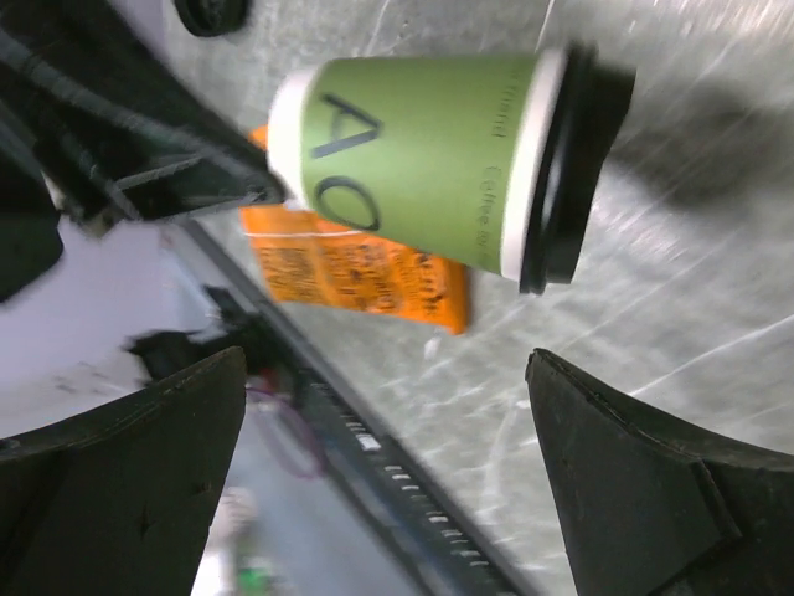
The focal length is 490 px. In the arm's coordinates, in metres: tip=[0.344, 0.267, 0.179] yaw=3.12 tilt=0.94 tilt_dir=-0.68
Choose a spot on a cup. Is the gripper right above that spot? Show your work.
Cup: at (462, 158)
Spot straight below the gripper: (629, 255)
Offset right in the image ≈ 0.001 m
Offset up in the image ≈ 0.057 m
Image right, in the arm's axes = (cos(yaw), sin(yaw)) = (cos(3.12), sin(3.12)) = (-1.000, 0.022)
Image up, in the arm's axes = (-sin(yaw), cos(yaw)) = (-0.022, -1.000)
Move = offset right × image right + offset up × image up = 0.001 × (-1.000, 0.022) + 0.057 × (-0.022, -1.000) = (-0.002, -0.057) m
Goal = tip + move = (0.344, 0.267) + (-0.002, -0.057) = (0.342, 0.210) m
Distance to move = √((-0.002)² + (-0.057)²) = 0.057 m
Lined up (within 0.02 m)? 0.057 ≥ 0.02, so no
